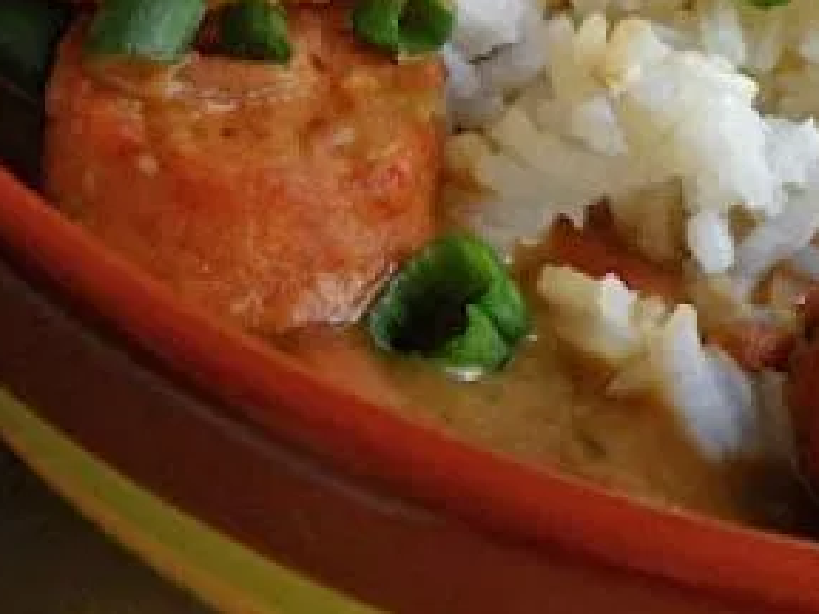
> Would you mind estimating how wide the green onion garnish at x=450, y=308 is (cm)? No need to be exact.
1 cm
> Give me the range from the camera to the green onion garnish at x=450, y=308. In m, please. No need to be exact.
0.24 m
